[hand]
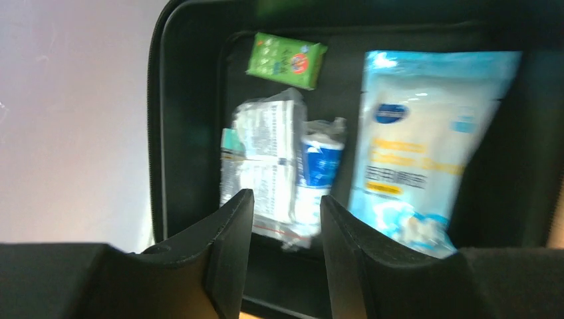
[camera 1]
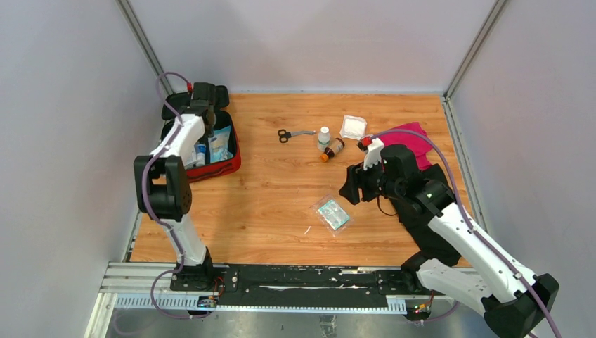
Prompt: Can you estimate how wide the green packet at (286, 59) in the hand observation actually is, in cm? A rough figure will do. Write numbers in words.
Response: Four centimetres

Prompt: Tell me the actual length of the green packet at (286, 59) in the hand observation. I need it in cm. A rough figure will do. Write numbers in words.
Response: Six centimetres

